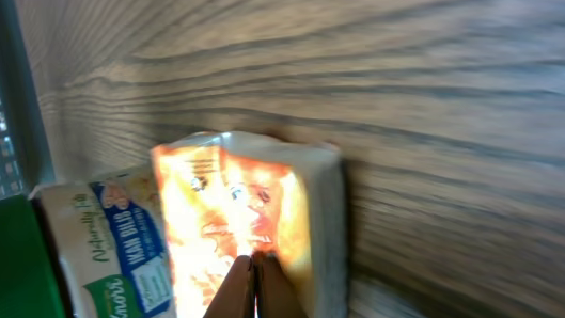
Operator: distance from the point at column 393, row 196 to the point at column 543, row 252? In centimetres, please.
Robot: Around 2.8 cm.
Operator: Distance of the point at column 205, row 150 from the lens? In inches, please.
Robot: 4.0 in or so.
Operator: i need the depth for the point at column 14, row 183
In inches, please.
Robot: Its depth is about 19.3 in.
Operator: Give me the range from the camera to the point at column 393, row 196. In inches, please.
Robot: Its depth is about 3.3 in.
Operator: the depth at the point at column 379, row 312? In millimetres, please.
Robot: 94 mm, roughly.
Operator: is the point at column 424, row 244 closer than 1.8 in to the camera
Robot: Nope.
